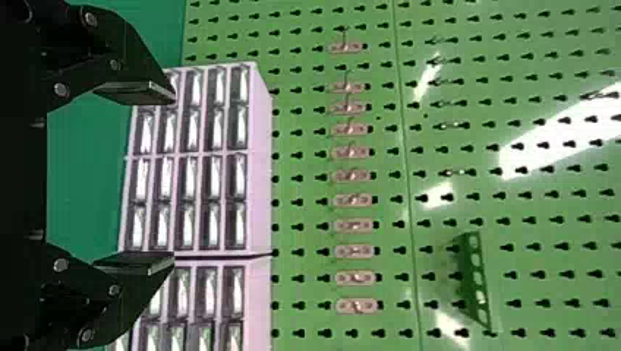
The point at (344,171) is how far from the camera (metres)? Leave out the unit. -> 0.65
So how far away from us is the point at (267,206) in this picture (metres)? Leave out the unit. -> 0.61
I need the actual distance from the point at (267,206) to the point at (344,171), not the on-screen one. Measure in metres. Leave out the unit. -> 0.17
